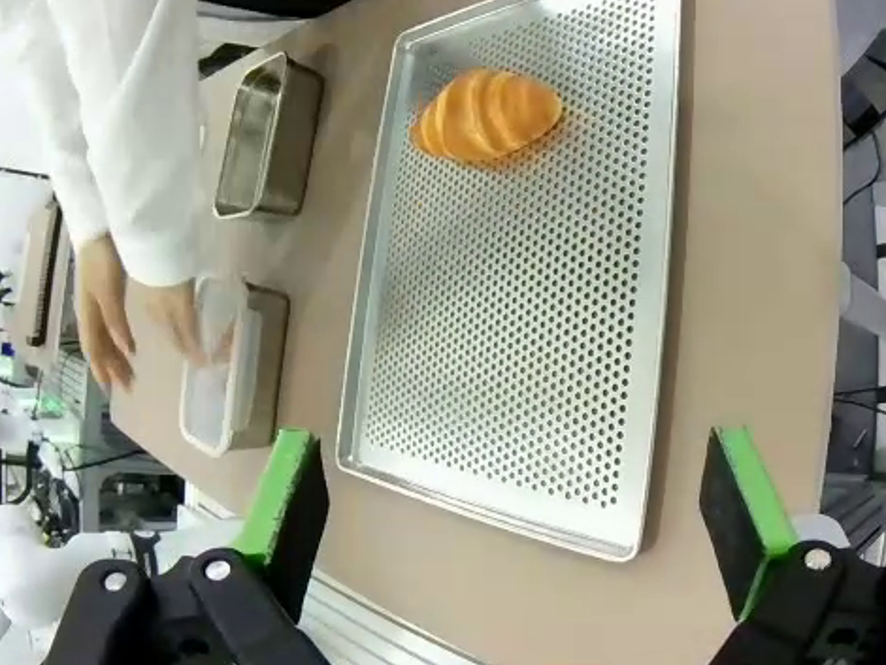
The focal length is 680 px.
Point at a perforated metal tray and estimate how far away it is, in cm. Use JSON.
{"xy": [506, 336], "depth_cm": 48.0}
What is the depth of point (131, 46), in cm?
45.9
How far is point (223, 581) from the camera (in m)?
0.086
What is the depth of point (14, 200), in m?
2.313
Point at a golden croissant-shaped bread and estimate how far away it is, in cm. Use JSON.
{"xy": [489, 110], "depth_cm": 47.7}
